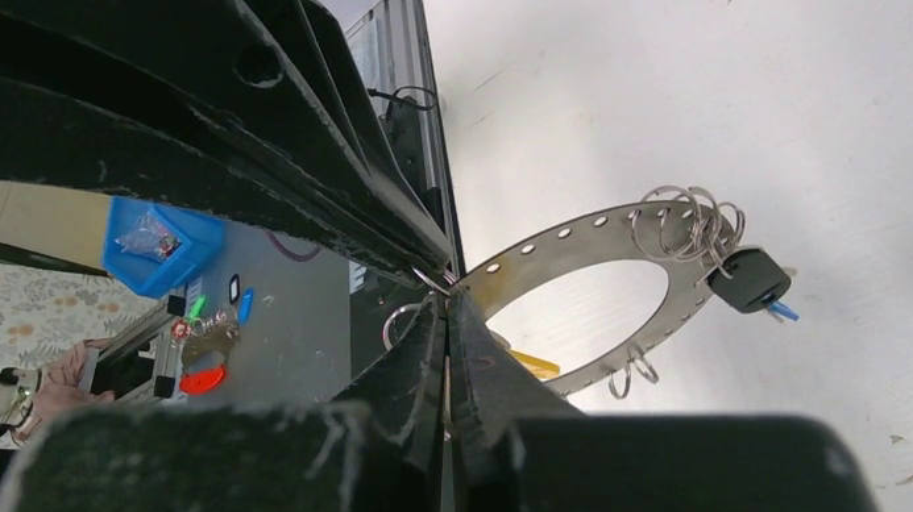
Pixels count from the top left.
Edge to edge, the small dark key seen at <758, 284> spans 0.8 inches.
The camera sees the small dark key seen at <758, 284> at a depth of 7.5 inches.
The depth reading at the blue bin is 32.8 inches.
